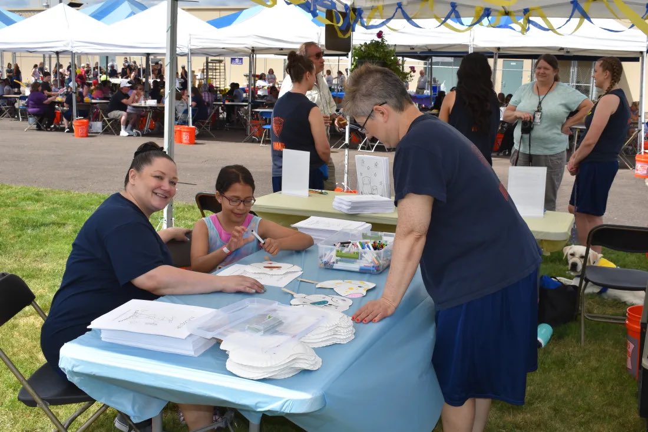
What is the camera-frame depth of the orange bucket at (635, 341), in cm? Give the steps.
Edge pixels: (635, 305), (631, 375)
Actual span across the line of sight ≈ 36.8 cm
Apparent span = sqrt((635 - 631)^2 + (375 - 305)^2) = 70 px
Focal length ≈ 650 px
Depth = focal length * actual span / apparent span = 650 * 36.8 / 70 = 341.7 cm
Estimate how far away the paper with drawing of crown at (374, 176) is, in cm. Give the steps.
Edge pixels: (372, 155), (372, 194)
Actual span across the line of sight ≈ 24.8 cm
Apparent span = 194 - 155 = 39 px
Depth = focal length * actual span / apparent span = 650 * 24.8 / 39 = 413.3 cm
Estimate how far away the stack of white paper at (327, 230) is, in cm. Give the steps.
Edge pixels: (292, 224), (369, 232)
Actual span across the line of sight ≈ 38.7 cm
Apparent span = sqrt((369 - 292)^2 + (232 - 224)^2) = 77 px
Depth = focal length * actual span / apparent span = 650 * 38.7 / 77 = 326.7 cm
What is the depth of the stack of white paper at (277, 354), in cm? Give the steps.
Edge pixels: (226, 353), (322, 361)
Actual span across the line of sight ≈ 24.3 cm
Apparent span = sqrt((322 - 226)^2 + (361 - 353)^2) = 96 px
Depth = focal length * actual span / apparent span = 650 * 24.3 / 96 = 164.5 cm
